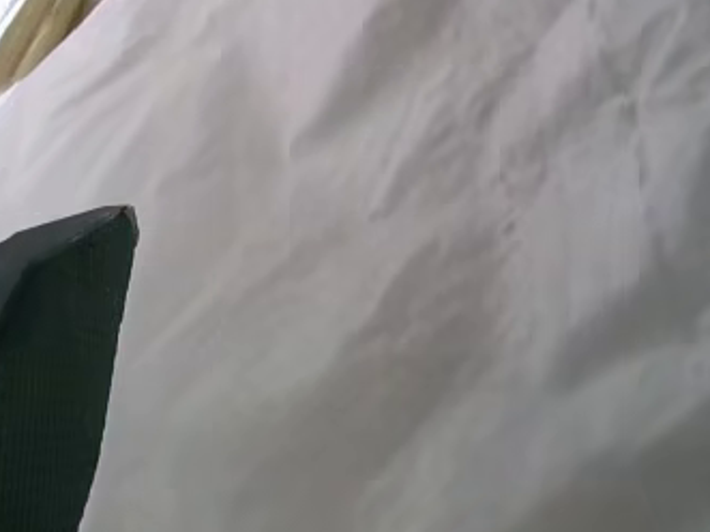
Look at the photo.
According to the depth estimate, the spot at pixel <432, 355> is 4.6 inches from the camera.
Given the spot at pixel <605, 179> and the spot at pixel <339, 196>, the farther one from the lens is the spot at pixel <339, 196>.
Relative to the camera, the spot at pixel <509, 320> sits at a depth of 4.2 inches.
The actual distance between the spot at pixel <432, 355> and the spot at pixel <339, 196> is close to 1.8 inches.
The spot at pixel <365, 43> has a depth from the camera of 6.2 inches.
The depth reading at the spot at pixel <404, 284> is 4.9 inches.
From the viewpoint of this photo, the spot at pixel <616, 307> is 3.6 inches away.
